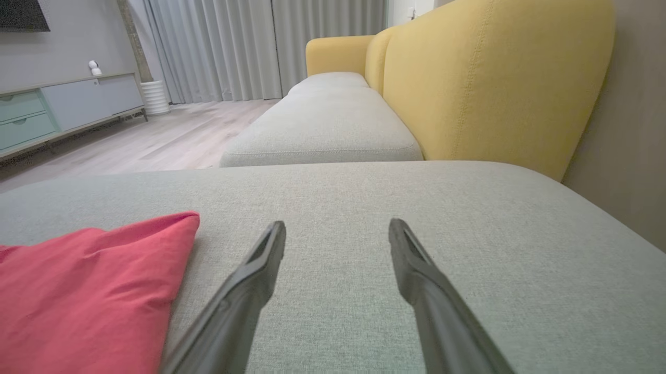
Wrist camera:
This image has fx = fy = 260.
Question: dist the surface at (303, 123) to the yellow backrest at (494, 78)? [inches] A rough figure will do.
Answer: about 20 inches

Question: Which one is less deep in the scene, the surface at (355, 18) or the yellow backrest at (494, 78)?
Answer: the yellow backrest at (494, 78)

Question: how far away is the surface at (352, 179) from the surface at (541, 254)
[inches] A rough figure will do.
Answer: about 10 inches

